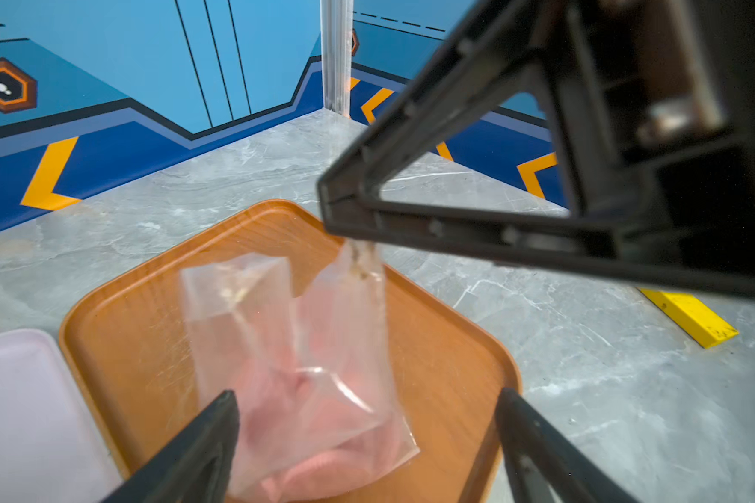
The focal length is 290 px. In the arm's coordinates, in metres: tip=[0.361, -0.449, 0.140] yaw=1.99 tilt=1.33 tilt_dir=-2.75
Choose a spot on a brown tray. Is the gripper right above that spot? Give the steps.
Brown tray: at (122, 338)
Where the gripper would land: (350, 485)
Offset right in the image ≈ -0.181 m
Offset up in the image ≈ 0.084 m
Image right, in the arm's axes = (cos(yaw), sin(yaw)) = (cos(1.99), sin(1.99)) = (-0.407, 0.913)
Image up, in the arm's axes = (-sin(yaw), cos(yaw)) = (-0.913, -0.407)
Move = offset right * image right + offset up * image up = -0.181 * (-0.407, 0.913) + 0.084 * (-0.913, -0.407) = (-0.003, -0.199) m
New position = tip + move = (0.361, -0.449) + (-0.003, -0.199) = (0.358, -0.648) m
Length of the move = sqrt((-0.003)^2 + (-0.199)^2) = 0.199 m
Lined up (within 0.02 m)? 0.199 >= 0.02, so no
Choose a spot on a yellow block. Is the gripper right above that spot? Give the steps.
Yellow block: at (704, 325)
Where the gripper would land: (350, 485)
Offset right in the image ≈ 0.316 m
Offset up in the image ≈ 0.111 m
Image right, in the arm's axes = (cos(yaw), sin(yaw)) = (cos(1.99), sin(1.99)) = (-0.407, 0.913)
Image up, in the arm's axes = (-sin(yaw), cos(yaw)) = (-0.913, -0.407)
Move = offset right * image right + offset up * image up = 0.316 * (-0.407, 0.913) + 0.111 * (-0.913, -0.407) = (-0.230, 0.243) m
New position = tip + move = (0.361, -0.449) + (-0.230, 0.243) = (0.131, -0.206) m
Length of the move = sqrt((-0.230)^2 + 0.243^2) = 0.335 m
Lined up (within 0.02 m)? 0.335 >= 0.02, so no
